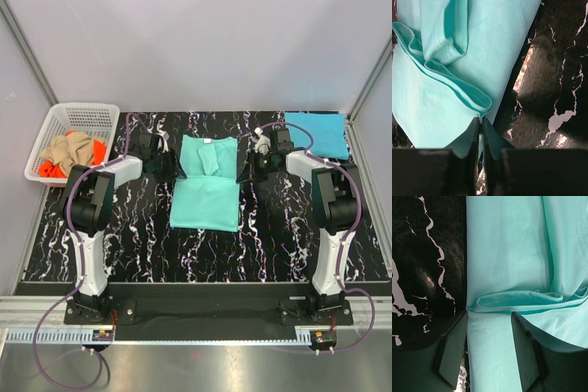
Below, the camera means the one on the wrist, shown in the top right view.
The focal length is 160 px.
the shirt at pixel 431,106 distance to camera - 21.3 cm
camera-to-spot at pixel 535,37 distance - 13.2 cm
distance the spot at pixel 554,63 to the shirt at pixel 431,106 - 16.0 cm
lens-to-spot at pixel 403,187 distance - 2.8 cm
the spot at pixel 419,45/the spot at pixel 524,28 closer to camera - The spot at pixel 524,28
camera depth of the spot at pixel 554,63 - 12.9 cm
